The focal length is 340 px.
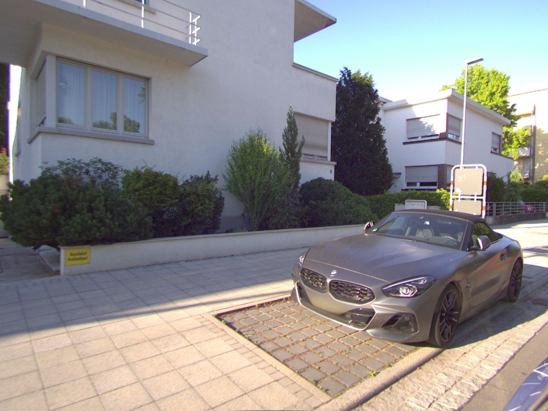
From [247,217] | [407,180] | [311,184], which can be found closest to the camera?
[247,217]

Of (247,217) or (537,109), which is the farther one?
(537,109)

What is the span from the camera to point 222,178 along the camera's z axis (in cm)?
1049

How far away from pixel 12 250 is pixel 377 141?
16.3 m

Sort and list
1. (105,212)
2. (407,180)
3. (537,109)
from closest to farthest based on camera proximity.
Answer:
(105,212) → (407,180) → (537,109)

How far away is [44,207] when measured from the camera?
16.6ft

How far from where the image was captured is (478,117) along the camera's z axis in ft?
79.1

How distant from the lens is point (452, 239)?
4379 millimetres

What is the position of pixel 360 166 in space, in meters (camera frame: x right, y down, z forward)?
(4.46, -1.93, 17.64)

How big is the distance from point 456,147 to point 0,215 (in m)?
23.3

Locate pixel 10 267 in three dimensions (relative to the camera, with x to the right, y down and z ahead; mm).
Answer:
(-4446, 1008, 5719)

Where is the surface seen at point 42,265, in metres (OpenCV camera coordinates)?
(-4.09, 1.02, 6.00)

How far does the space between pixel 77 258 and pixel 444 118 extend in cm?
2169

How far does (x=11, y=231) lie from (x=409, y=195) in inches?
576

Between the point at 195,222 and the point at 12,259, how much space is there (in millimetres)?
3603

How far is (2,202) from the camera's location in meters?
5.54

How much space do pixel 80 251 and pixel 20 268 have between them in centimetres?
124

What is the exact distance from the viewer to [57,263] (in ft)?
17.9

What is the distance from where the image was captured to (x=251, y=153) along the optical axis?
9453 millimetres

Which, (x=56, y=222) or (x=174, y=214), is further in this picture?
(x=174, y=214)

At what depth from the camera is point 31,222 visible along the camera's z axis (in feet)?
16.3

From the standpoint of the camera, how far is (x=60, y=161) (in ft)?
24.7

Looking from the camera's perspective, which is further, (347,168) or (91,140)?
(347,168)
